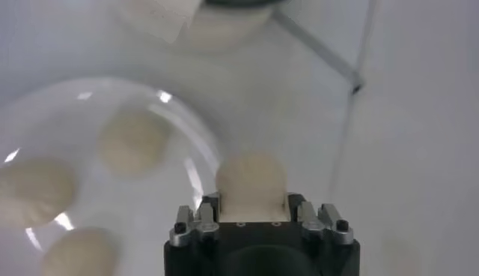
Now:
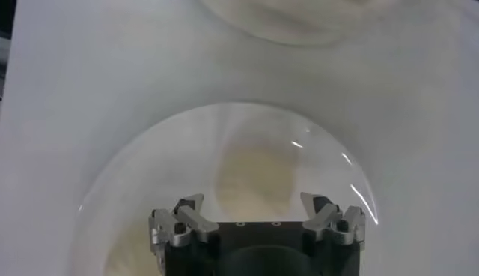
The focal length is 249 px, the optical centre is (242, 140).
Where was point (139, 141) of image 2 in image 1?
[38, 92]
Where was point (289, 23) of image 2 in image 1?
[177, 29]
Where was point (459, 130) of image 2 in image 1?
[299, 127]
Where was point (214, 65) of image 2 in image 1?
[113, 48]
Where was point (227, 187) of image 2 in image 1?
[109, 140]
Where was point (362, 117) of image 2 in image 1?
[226, 106]
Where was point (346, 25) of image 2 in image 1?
[222, 39]
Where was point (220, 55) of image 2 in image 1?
[119, 42]
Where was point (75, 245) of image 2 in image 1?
out of view
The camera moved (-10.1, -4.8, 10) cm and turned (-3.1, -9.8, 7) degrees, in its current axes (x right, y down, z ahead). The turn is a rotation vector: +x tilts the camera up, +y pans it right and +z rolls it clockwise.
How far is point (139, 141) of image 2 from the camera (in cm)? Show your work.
In image 1: (38, 92)
Lens distortion: small
With the camera's turn undone = (38, 92) rotated by (3.1, 9.8, -7) degrees = (95, 104)
Shift in x = 95 - 139 = -44 px
Pixels from centre = 95 - 242 = -147 px
Depth = (focal length · move right - pixels from centre · move ahead) / shift = (249 · (-10.1) - (-147) · 10) / (-44) = (-2514.9 - (-1470)) / (-44) = -1044.9 / (-44) = 23.7 cm
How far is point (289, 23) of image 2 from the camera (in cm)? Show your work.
In image 1: (177, 29)
Lens distortion: small
With the camera's turn undone = (177, 29) rotated by (3.1, 9.8, -7) degrees = (206, 23)
Shift in x = 206 - 289 = -83 px
Pixels from centre = 206 - 242 = -36 px
Depth = (focal length · move right - pixels from centre · move ahead) / shift = (249 · (-10.1) - (-36) · 10) / (-83) = (-2514.9 - (-360)) / (-83) = -2154.9 / (-83) = 26.0 cm
